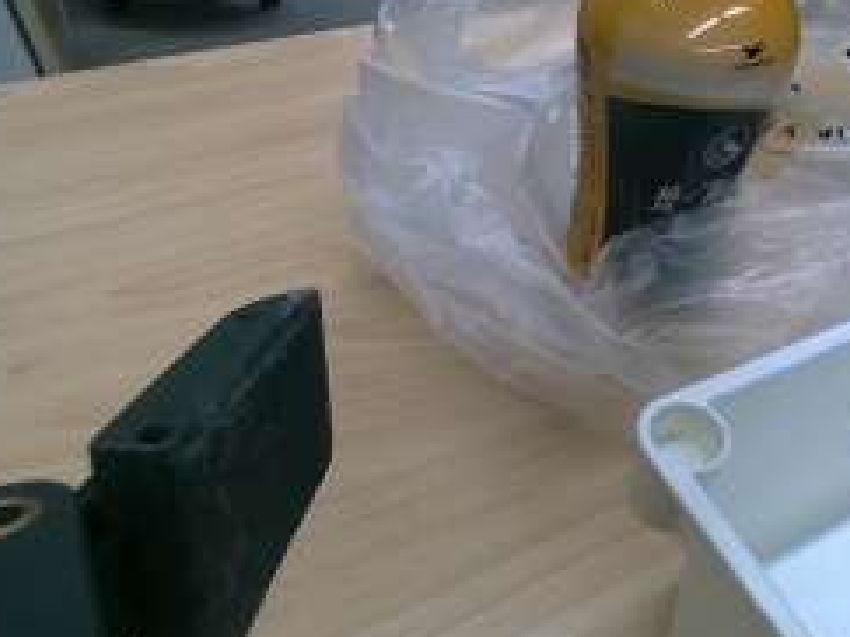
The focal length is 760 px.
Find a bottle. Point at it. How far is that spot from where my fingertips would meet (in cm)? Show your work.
Where the fingertips would meet: at (594, 334), depth ≈ 11.2 cm
Bottle: at (687, 19), depth ≈ 17.7 cm
Forward = object depth - fingertip depth = 17.7 - 11.2 = 6.5 cm
Right of the fingertips ≈ 2.8 cm
Down from the fingertips ≈ -7.0 cm
Total distance = sqrt(forward^2 + right^2 + down^2) = sqrt(6.5^2 + 2.8^2 + (-7.0)^2) = 10.0 cm
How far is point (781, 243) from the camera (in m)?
0.187
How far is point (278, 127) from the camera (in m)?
0.367
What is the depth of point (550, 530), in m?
0.222
